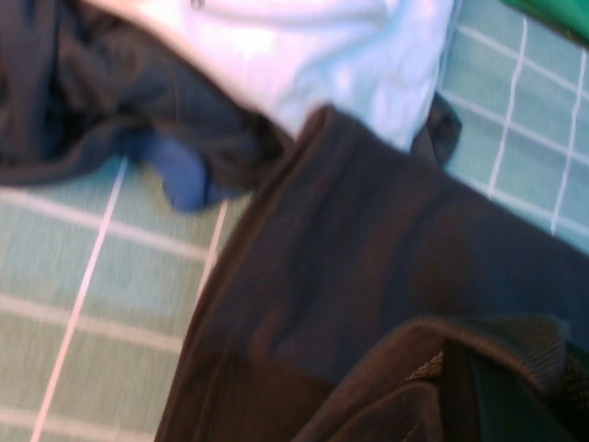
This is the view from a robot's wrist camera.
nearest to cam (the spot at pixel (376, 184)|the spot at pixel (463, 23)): spot at pixel (376, 184)
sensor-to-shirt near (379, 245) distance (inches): 11
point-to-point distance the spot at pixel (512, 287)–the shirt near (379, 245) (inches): 3
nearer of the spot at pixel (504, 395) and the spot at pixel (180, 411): spot at pixel (504, 395)
